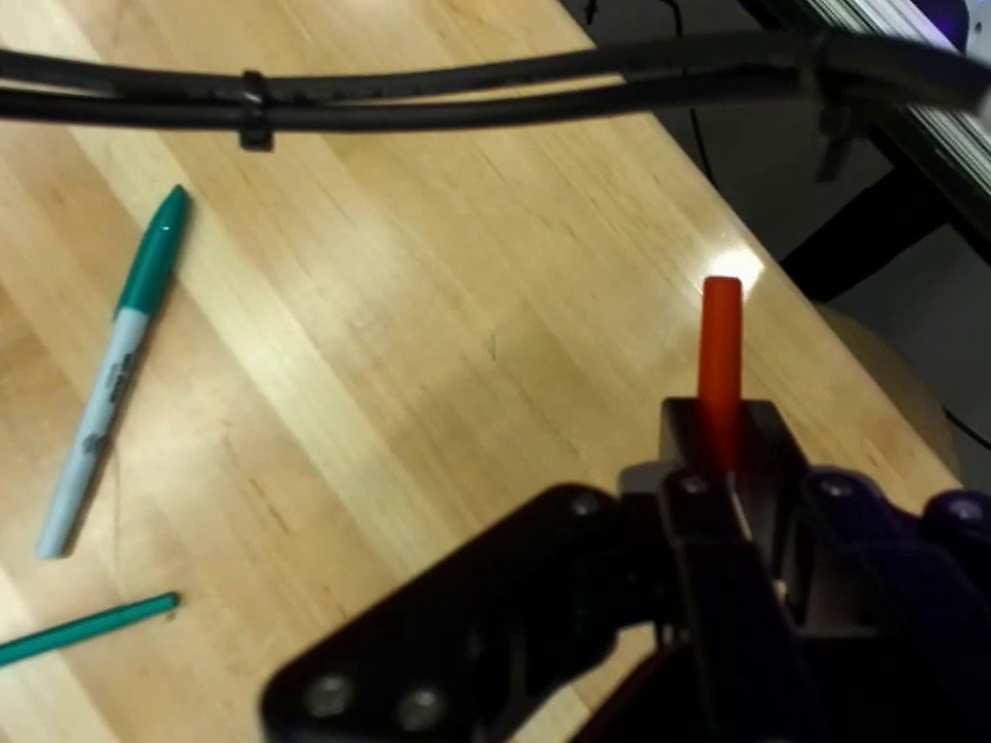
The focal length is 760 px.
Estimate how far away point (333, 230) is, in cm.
31.5
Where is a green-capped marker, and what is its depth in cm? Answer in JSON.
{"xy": [114, 372], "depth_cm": 28.4}
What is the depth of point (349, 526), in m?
0.291
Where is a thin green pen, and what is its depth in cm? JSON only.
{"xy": [51, 641], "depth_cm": 26.5}
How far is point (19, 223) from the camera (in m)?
0.301
